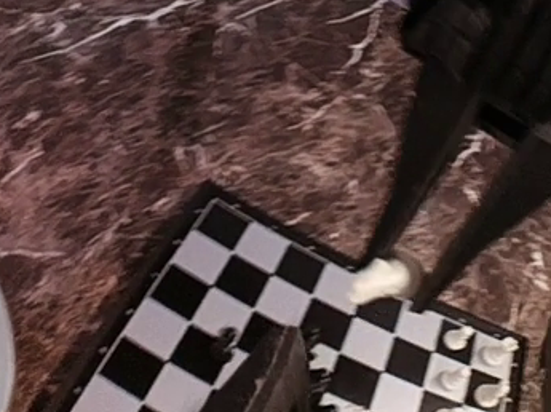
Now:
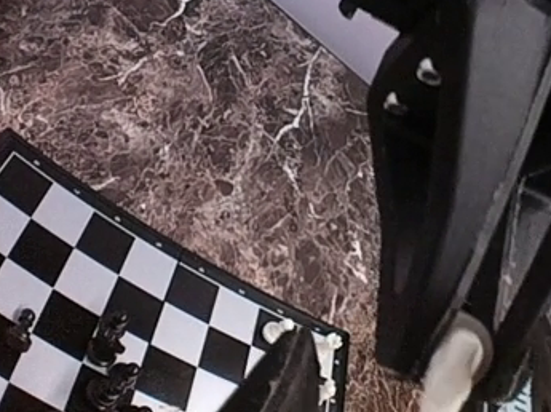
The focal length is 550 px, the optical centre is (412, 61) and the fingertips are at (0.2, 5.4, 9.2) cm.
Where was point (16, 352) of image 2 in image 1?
[220, 363]
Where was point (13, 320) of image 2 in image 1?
[217, 337]
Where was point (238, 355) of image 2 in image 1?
[420, 360]
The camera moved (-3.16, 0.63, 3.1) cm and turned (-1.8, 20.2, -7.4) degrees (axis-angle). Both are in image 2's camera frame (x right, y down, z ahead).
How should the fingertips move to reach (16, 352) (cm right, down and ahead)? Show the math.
Match in image 1: (220, 363)
Lens distortion: too large to triangulate
Depth ≈ 20.0 cm
Right of the camera ≈ -20.1 cm
Down from the camera ≈ 14.7 cm
From the fingertips = (right, down, depth) − fingertips = (-20.1, 14.7, 20.0) − (0.2, 5.4, 9.2) = (-20.3, 9.3, 10.8) cm
Is that point where the fingertips would close? no
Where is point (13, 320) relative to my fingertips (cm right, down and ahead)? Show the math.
Match in image 1: (217, 337)
Lens distortion: too large to triangulate
Depth ≈ 21.0 cm
Right of the camera ≈ -20.7 cm
Down from the camera ≈ 13.4 cm
From the fingertips = (right, down, depth) − fingertips = (-20.7, 13.4, 21.0) − (0.2, 5.4, 9.2) = (-20.9, 8.0, 11.8) cm
Is that point where the fingertips would close? no
